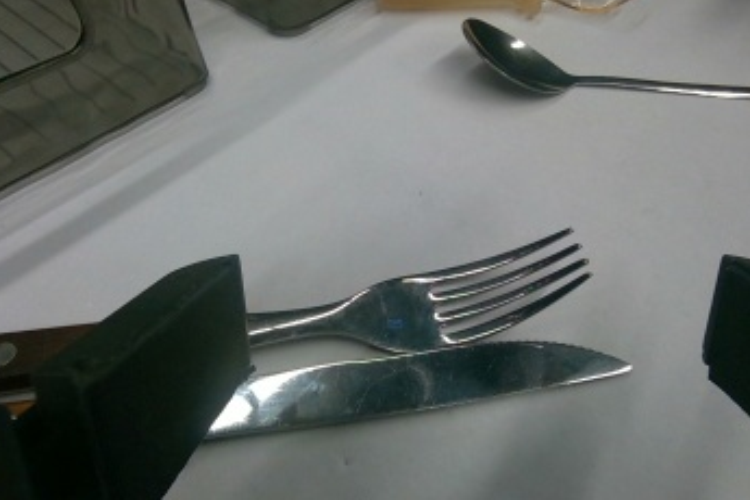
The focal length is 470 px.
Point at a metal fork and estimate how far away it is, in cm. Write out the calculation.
Position in the image: (427, 309)
Endpoints: (412, 277), (431, 349)
Size in pixels = √((431 - 412)² + (349 - 277)²) = 74 px
Real size ≈ 2.2 cm
Distance = focal length × real size / size in pixels = 470 × 2.2 / 74 = 14.0 cm
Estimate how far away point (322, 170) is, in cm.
16.4
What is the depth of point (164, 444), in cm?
6.3
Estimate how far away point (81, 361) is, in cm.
5.4
